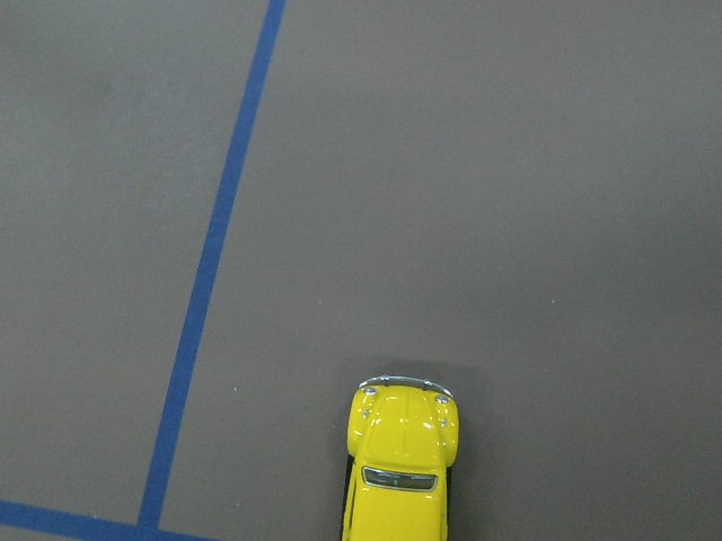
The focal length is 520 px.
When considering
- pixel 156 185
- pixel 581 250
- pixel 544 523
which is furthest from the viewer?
pixel 156 185

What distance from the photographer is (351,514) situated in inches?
8.29

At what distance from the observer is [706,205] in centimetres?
27.2

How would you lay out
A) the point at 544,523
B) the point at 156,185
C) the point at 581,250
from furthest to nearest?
the point at 156,185 > the point at 581,250 > the point at 544,523

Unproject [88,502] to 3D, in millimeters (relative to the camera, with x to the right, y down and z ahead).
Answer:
(-129, 109, 248)

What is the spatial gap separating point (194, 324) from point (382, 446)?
0.117 metres

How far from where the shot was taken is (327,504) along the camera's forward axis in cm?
24.2

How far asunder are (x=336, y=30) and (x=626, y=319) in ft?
0.749

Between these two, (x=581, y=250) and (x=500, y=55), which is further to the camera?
(x=500, y=55)

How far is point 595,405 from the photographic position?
249mm

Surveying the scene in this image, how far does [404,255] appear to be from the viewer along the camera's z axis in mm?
273

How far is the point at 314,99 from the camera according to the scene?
300 mm

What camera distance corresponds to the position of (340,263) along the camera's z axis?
0.273 meters

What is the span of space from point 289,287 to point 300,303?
0.010 metres

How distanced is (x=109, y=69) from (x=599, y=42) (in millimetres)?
288

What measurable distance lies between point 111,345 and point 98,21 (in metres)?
0.203

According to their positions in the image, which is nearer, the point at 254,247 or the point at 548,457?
the point at 548,457

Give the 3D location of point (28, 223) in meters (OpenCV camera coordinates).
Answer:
(-0.183, -0.027, 0.288)

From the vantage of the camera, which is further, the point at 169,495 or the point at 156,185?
the point at 156,185

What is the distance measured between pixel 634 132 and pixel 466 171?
3.73 inches

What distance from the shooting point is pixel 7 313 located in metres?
0.274

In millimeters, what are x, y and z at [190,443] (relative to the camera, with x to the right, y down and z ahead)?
(-83, 83, 253)

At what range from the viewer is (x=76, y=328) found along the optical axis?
0.887ft
